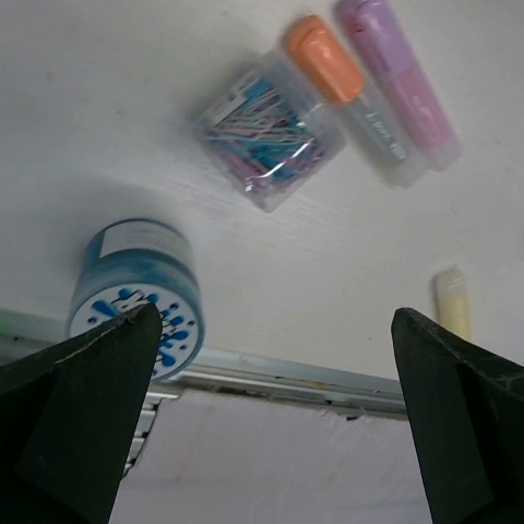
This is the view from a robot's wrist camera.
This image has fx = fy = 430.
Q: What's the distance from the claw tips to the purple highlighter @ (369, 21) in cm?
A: About 16.2cm.
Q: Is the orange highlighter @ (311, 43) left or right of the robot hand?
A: Right.
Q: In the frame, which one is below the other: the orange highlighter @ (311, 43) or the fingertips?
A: The fingertips.
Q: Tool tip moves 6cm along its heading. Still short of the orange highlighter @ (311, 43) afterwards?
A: Yes.
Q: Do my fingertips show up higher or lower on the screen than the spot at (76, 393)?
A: Higher.
